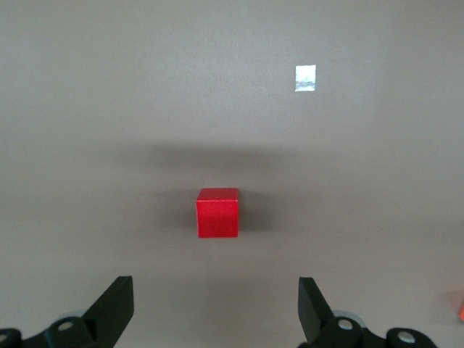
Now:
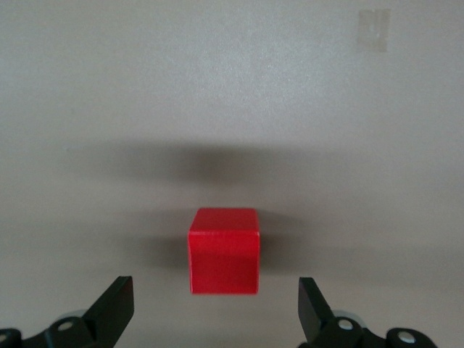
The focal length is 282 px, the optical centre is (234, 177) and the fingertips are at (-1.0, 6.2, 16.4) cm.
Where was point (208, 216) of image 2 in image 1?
[210, 193]
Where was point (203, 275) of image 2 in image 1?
[205, 225]
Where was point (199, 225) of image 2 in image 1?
[202, 196]
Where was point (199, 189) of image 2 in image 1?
[200, 175]
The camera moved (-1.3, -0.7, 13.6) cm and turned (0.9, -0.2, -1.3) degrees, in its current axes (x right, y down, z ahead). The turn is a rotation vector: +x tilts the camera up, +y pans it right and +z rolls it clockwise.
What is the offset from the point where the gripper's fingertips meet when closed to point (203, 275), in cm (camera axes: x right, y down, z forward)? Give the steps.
Match in image 1: (205, 225)
Lens distortion: small
Corrected for the turn = (205, 225) rotated by (-0.9, 0.2, 1.3) degrees = (205, 229)
Disparity in y = 229 - 275 = -46 px
Pixels from centre = 229 - 177 = 52 px
Depth = (focal length * move down - pixels from centre * move ahead) / disparity = (282 * (-0.7) - 52 * 13.6) / (-46) = (-197.4 - 707.2) / (-46) = -904.6 / (-46) = 19.7 cm
Right of the camera = (x - centre x) * depth / focal length = (203 - 234) * 19.7 / 282 = -2.2 cm
Down from the camera = (y - centre y) * depth / focal length = (275 - 177) * 19.7 / 282 = 6.8 cm
From the fingertips = (right, down, depth) - fingertips = (-2.2, 6.8, 19.7) - (-1.0, 6.2, 16.4) = (-1.2, 0.6, 3.3) cm
Would the fingertips close on that exact spot? no
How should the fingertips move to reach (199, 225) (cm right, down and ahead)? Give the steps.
Match in image 1: (202, 196)
Lens distortion: small
Corrected for the turn = (202, 196) rotated by (-0.9, 0.2, 1.3) degrees = (202, 200)
Disparity in y = 200 - 225 = -25 px
Pixels from centre = 200 - 177 = 23 px
Depth = (focal length * move down - pixels from centre * move ahead) / disparity = (282 * (-0.7) - 23 * 13.6) / (-25) = (-197.4 - 312.8) / (-25) = -510.2 / (-25) = 20.4 cm
Right of the camera = (x - centre x) * depth / focal length = (199 - 234) * 20.4 / 282 = -2.5 cm
Down from the camera = (y - centre y) * depth / focal length = (225 - 177) * 20.4 / 282 = 3.5 cm
From the fingertips = (right, down, depth) - fingertips = (-2.5, 3.5, 20.4) - (-1.0, 6.2, 16.4) = (-1.5, -2.7, 4.0) cm
Would the fingertips close on that exact spot? no
